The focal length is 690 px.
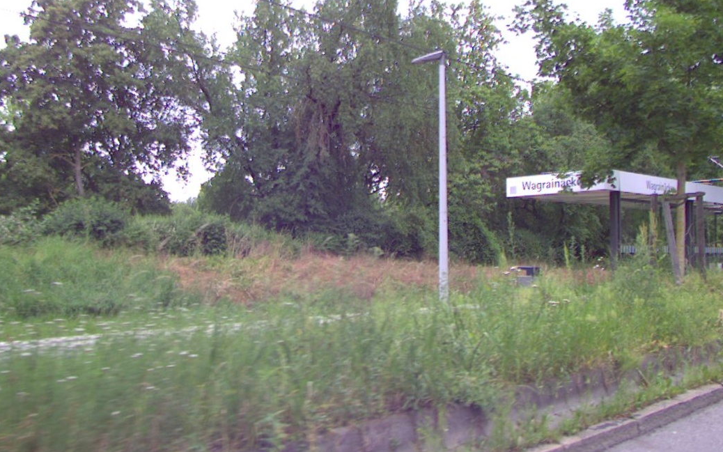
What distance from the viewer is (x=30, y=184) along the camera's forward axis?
83.3ft

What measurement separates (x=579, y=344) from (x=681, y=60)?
6178 mm

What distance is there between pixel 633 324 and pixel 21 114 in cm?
2343

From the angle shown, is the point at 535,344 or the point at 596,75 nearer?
the point at 535,344

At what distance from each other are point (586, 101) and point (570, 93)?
63cm

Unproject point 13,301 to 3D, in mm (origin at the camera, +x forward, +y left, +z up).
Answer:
(15858, 8451, -1778)

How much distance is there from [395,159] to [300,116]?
202 inches

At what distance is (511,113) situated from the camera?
146 feet

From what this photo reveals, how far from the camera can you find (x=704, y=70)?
11.4 meters

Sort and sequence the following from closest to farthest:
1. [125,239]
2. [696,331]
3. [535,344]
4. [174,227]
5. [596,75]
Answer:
[535,344] < [696,331] < [596,75] < [125,239] < [174,227]

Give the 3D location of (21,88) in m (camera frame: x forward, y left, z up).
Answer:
(24.76, 12.78, 5.00)

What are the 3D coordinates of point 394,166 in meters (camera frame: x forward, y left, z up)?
(33.10, -1.47, 2.70)

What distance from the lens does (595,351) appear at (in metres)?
6.92

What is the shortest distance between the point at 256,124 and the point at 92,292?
11658 mm

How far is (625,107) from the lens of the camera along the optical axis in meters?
12.2

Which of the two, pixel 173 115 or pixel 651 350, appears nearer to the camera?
pixel 651 350

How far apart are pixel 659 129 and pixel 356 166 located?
21877 mm

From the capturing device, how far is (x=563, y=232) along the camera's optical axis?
137ft

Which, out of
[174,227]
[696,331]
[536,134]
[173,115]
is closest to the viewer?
[696,331]

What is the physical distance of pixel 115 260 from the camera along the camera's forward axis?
1999cm

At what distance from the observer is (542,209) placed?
42.9 meters

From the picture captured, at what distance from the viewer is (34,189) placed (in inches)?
993

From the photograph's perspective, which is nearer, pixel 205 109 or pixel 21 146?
pixel 21 146
